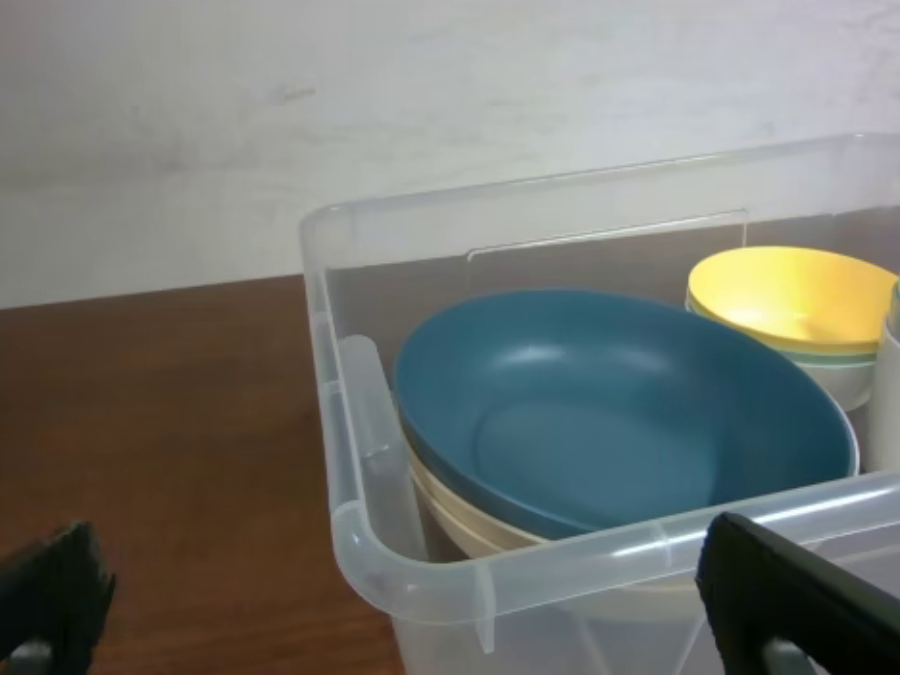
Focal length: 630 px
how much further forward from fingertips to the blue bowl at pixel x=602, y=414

about 220 mm

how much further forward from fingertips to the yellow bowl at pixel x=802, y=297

about 303 mm

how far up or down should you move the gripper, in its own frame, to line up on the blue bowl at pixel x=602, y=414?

down 122 mm

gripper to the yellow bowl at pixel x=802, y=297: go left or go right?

right

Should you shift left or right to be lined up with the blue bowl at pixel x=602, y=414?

right

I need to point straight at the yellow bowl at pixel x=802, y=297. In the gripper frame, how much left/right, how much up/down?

right 256 mm, then down 87 mm

